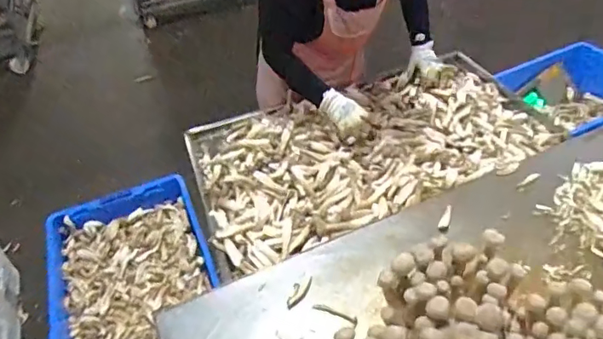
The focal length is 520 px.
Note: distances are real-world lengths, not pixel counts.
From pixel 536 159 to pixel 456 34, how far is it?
143.3 centimetres

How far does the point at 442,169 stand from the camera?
1288mm

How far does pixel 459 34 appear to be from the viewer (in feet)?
8.104

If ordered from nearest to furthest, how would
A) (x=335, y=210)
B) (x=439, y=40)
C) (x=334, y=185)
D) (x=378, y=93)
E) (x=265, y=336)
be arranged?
(x=265, y=336)
(x=335, y=210)
(x=334, y=185)
(x=378, y=93)
(x=439, y=40)

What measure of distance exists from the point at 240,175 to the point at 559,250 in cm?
80.2

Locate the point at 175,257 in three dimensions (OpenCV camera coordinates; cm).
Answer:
(-35.1, 24.4, 143.1)

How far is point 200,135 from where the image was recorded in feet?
5.337

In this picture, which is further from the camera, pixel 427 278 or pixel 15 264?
pixel 15 264

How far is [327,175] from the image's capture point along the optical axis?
4.486ft

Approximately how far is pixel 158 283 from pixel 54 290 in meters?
0.289

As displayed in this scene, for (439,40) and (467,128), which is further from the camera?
(439,40)

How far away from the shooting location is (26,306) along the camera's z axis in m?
2.061

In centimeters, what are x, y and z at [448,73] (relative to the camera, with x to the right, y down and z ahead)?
(47.6, -31.0, 167.2)

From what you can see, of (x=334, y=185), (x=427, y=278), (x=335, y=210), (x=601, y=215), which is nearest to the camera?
(x=427, y=278)

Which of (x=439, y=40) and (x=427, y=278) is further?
(x=439, y=40)

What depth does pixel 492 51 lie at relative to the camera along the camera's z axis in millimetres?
2524

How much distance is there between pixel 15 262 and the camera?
2.161m

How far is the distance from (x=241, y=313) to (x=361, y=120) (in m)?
0.623

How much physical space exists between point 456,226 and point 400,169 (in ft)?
0.913

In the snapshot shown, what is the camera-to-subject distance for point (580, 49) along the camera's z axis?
182.6 cm

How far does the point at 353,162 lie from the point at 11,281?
1532 millimetres

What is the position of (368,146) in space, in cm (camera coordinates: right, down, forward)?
(18.4, -6.2, 142.4)

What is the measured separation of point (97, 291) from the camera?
1361mm
